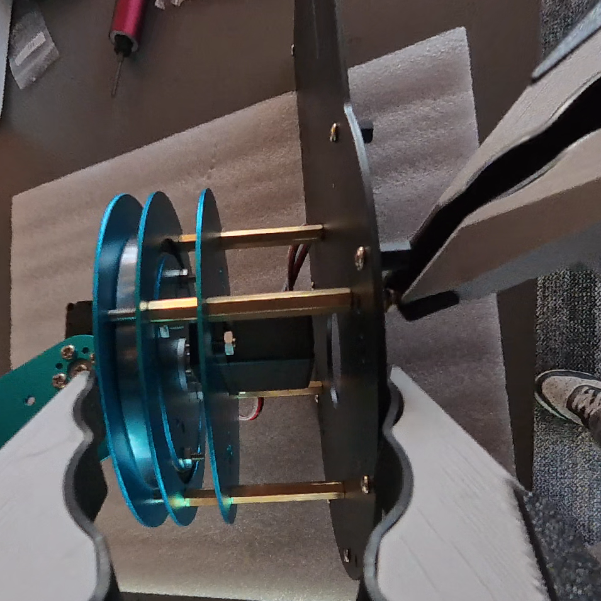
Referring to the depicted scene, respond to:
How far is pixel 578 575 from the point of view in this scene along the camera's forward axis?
0.07 m

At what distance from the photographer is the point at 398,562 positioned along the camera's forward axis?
7.1 centimetres

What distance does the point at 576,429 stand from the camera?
115.7 cm

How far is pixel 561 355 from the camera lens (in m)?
1.23

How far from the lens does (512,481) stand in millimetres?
92

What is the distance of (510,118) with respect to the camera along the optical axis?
0.16 m

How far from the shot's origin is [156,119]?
14.09 inches

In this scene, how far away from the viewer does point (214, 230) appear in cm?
17.8
